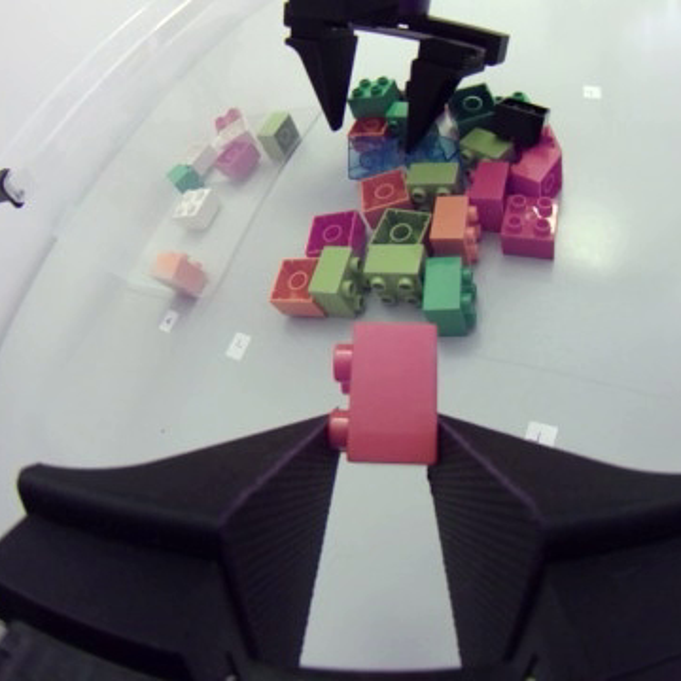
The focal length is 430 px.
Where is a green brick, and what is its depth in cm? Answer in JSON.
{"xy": [447, 305], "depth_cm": 20.9}
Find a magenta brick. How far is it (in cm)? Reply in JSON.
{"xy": [532, 214], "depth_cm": 23.3}
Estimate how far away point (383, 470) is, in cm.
21.0
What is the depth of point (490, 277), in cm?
24.4
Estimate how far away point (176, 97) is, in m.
0.230
